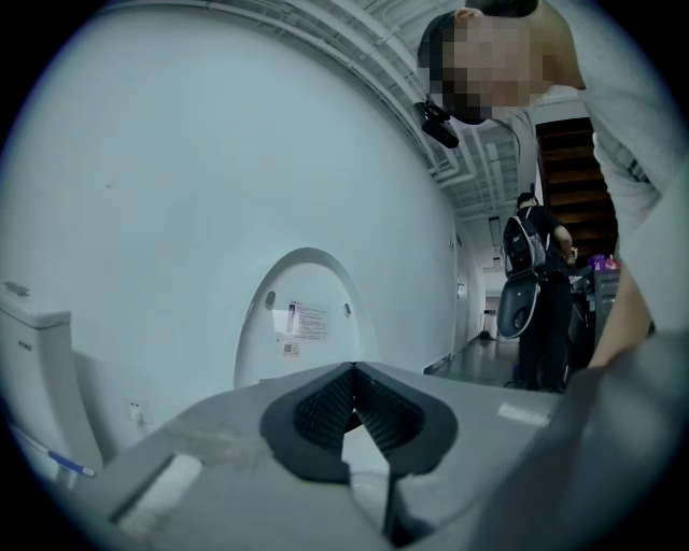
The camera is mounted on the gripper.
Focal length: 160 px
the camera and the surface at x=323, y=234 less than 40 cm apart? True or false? false
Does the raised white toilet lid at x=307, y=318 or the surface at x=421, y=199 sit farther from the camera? The surface at x=421, y=199.
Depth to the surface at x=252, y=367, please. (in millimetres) 326 mm from the camera.
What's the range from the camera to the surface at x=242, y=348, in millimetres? Its depth is about 325 mm.
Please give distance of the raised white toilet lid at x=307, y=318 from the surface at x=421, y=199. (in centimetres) ~142.2 cm
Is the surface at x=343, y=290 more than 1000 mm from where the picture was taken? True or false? false
